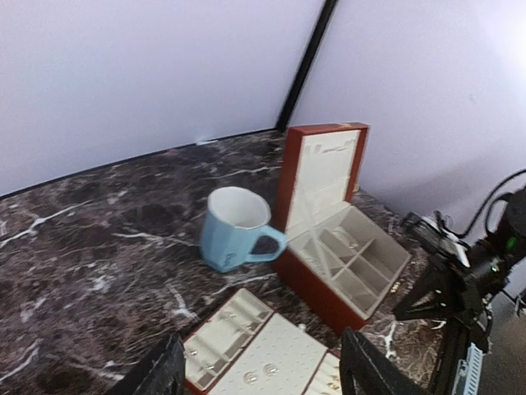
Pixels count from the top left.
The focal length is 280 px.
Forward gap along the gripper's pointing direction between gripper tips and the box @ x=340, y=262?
311 millimeters
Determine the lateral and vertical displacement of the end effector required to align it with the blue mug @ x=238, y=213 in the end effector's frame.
left: 28 millimeters, down: 89 millimeters
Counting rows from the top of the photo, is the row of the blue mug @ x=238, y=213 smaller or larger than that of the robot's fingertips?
smaller
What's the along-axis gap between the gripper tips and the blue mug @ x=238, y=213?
284 millimeters
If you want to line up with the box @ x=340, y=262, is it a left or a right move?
right
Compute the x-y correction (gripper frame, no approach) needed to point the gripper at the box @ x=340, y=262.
right: 139 millimeters, down: 197 millimeters
